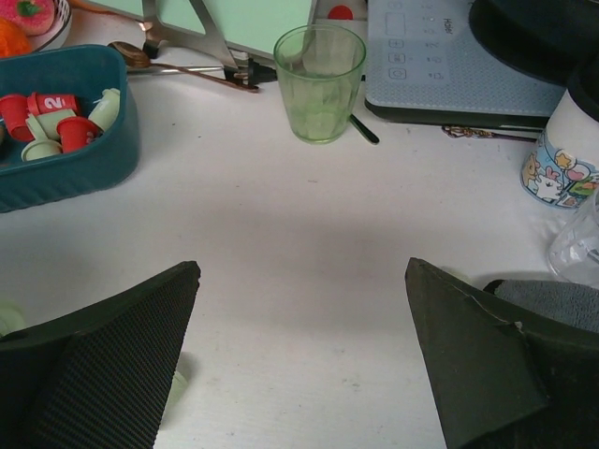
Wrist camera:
Along the viewing direction, how far away is the dark teal storage basket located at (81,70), in m?
0.397 metres.
Operator check: the dark teal storage basket left or right of TCP?
Left.
How far are the gripper fingertips from the green cup located at (319,58), in m?
0.294 metres.
